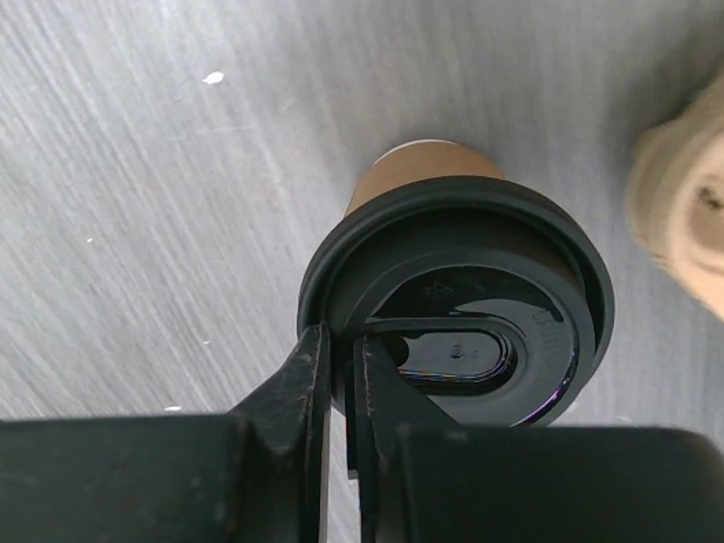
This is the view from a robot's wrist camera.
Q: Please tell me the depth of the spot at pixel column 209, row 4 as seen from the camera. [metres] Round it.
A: I'd estimate 0.20 m.
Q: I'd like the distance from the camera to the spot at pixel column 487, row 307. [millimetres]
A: Somewhere near 137 mm.
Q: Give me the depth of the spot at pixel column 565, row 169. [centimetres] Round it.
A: Looks like 24 cm.
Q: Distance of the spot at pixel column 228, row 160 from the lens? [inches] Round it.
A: Its depth is about 9 in.
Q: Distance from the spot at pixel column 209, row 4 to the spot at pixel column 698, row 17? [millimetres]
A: It's about 187 mm.
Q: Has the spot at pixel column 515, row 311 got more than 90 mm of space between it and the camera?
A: yes
